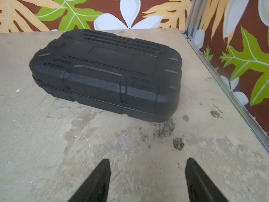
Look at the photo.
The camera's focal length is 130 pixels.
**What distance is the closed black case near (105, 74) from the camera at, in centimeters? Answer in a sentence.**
Relative to the camera, the closed black case near (105, 74) sits at a depth of 20.1 centimeters.

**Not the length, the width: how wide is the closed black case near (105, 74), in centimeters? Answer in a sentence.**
The span of the closed black case near (105, 74) from edge to edge is 14.3 centimeters.

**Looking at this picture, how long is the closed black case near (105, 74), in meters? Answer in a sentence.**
The true length of the closed black case near (105, 74), not its pixel size, is 0.241 meters.

